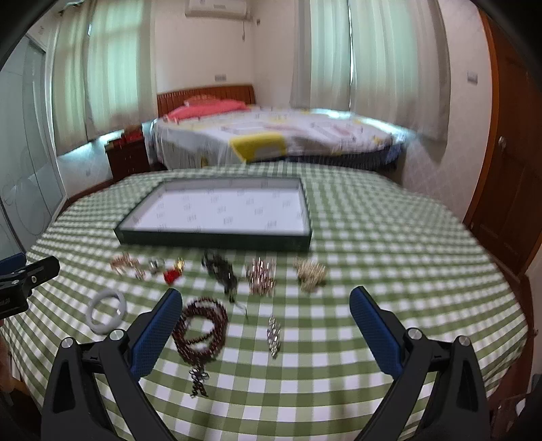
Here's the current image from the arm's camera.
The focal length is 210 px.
[request] The dark-rimmed tray at (210, 238) is how far from the camera?
[reply] 284 millimetres
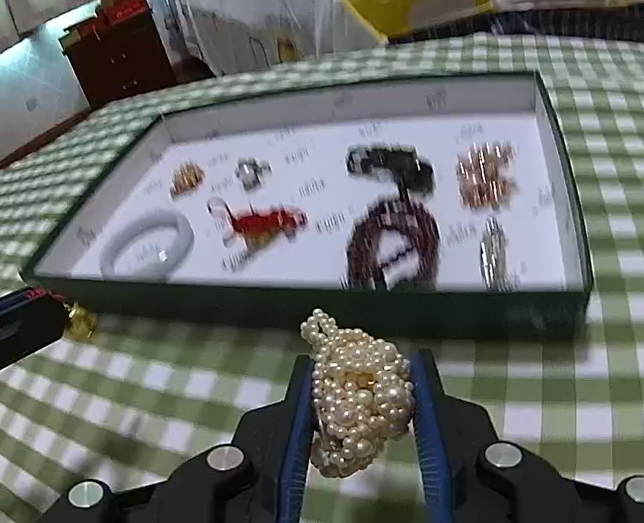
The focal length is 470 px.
[request] The spot at pixel (371, 109) is how far from the camera?
[reply] 347 millimetres
